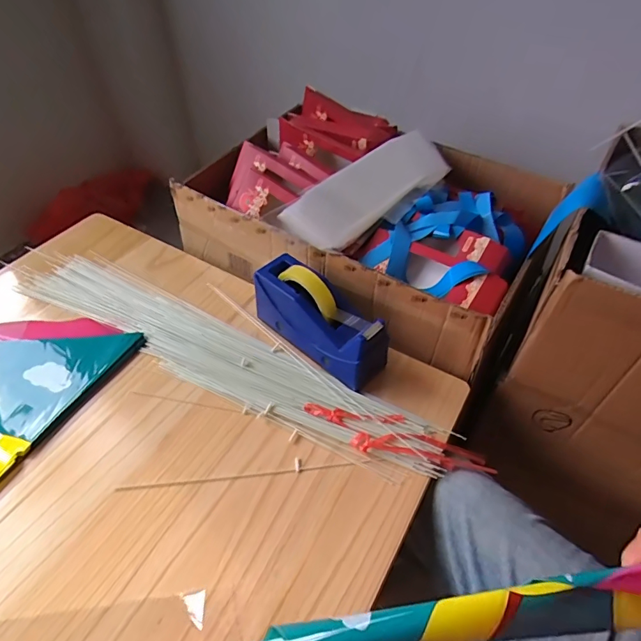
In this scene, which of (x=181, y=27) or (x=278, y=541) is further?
(x=181, y=27)

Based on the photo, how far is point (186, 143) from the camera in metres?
1.84

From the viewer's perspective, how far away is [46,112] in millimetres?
1466

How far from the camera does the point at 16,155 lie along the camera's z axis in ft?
4.73

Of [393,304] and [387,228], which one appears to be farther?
[387,228]

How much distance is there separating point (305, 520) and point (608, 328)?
39.6cm

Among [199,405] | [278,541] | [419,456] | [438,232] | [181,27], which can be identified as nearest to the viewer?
[278,541]

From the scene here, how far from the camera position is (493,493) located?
505mm

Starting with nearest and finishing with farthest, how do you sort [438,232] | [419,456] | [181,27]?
[419,456] → [438,232] → [181,27]

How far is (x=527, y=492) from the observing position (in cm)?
74.9

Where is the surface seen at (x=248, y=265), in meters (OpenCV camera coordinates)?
(-0.126, -0.095, 0.765)

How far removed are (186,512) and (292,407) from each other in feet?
0.57

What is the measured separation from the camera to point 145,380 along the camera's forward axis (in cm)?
60.8

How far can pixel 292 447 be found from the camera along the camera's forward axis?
21.29 inches

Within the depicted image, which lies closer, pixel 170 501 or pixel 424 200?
pixel 170 501

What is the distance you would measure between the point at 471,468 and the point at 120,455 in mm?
424

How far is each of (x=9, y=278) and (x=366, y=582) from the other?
73.0 centimetres

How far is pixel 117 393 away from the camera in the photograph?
1.951 ft

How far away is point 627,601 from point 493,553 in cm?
14.2

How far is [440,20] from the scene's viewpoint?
17.03 inches

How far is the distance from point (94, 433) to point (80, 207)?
1378 mm

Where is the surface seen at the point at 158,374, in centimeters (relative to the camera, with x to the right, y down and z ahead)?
(-22.6, 7.5, 61.3)

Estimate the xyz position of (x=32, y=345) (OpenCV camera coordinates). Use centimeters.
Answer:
(-41.4, 3.6, 63.2)
